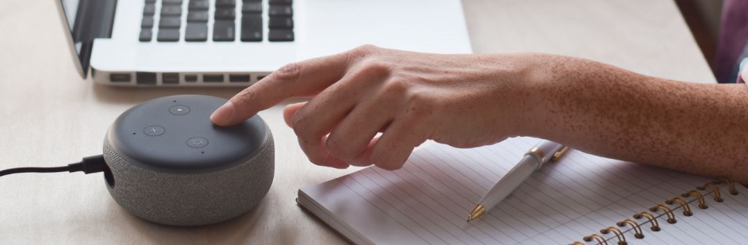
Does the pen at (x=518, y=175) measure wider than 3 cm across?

No.

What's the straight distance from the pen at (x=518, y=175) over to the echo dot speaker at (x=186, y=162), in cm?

That's roughly 21.6 cm.

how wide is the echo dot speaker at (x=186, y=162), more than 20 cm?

No.

